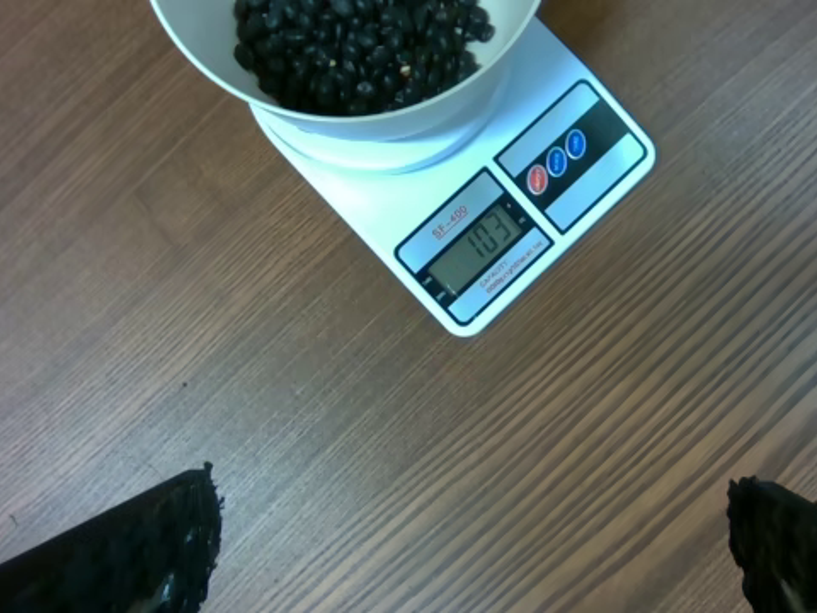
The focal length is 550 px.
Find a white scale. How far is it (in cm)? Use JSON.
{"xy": [470, 201], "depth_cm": 29.3}
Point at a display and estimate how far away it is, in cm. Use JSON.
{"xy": [492, 232], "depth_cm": 29.4}
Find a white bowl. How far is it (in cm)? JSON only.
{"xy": [205, 33], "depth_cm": 23.8}
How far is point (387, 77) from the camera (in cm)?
25.6
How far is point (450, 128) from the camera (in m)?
0.275
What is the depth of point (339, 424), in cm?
30.4
